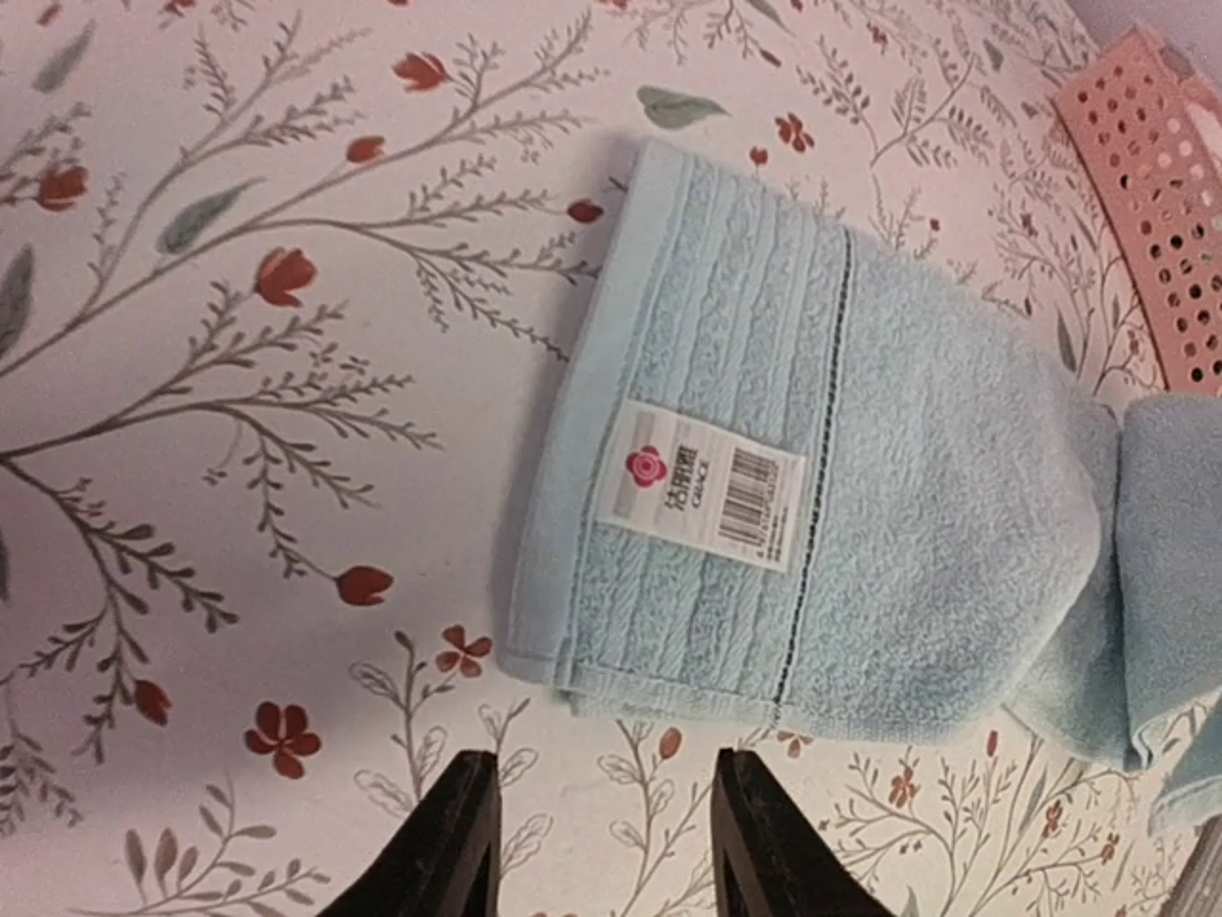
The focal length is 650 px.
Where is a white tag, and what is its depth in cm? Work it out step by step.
Pixel: (684, 482)
Opposite edges: (686, 546), (720, 430)
Span in the image = √((720 − 686)² + (546 − 430)²) = 121 px
Actual span ≈ 2.9 cm
Distance from the camera = focal length × actual span / span in the image = 650 × 2.9 / 121 = 15.6 cm
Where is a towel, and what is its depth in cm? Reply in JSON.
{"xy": [867, 553], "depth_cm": 16.0}
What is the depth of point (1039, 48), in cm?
32.2
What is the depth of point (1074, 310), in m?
0.252
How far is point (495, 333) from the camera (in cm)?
15.3
